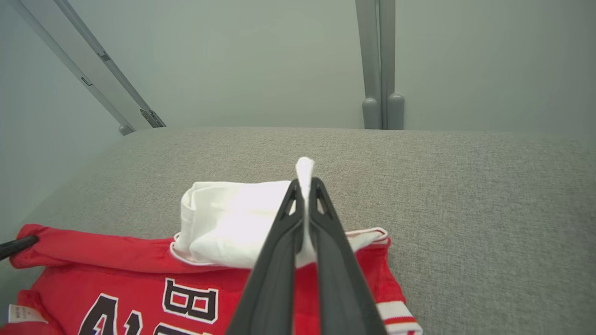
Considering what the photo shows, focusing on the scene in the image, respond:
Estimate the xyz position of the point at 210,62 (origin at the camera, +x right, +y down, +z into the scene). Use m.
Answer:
(-0.264, -0.314, 0.689)

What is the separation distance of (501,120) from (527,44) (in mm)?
165

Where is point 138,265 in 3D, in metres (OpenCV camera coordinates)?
(-0.154, 0.097, 0.218)

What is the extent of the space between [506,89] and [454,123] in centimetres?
11.9

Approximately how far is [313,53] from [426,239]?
49.7 cm

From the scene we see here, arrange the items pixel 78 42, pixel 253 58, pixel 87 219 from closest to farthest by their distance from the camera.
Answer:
pixel 87 219
pixel 253 58
pixel 78 42

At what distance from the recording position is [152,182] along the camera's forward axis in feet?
1.12

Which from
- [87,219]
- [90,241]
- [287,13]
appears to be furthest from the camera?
[287,13]

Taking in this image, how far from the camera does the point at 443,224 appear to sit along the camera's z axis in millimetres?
185

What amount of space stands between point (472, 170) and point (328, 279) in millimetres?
226

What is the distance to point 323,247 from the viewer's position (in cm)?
7.0

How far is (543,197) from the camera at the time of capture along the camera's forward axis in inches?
7.07

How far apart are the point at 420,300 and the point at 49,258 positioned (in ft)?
1.27

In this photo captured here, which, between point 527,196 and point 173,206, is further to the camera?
point 173,206

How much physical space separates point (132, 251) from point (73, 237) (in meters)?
0.09

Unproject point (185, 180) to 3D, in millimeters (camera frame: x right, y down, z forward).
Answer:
(-158, 20, 322)

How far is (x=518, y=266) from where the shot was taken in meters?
0.15

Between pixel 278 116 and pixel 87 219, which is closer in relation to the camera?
pixel 87 219

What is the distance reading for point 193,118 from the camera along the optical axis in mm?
935

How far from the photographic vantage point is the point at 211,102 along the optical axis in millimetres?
819

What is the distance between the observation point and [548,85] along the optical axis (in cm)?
41.0

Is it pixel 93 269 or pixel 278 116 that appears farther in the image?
pixel 278 116

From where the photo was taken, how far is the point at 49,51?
71.8cm
